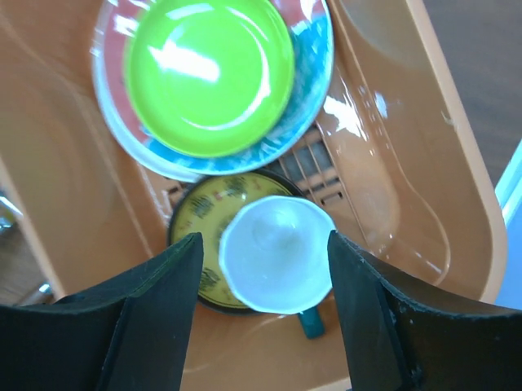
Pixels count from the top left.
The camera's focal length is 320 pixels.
Would nudging the camera leftward bring the shallow tray at (388,159) closer to the middle of the view?
No
Stitching this image onto the left end of a panorama, would the shallow tray at (388,159) sit nearer the stitch line than the far edge?
Yes
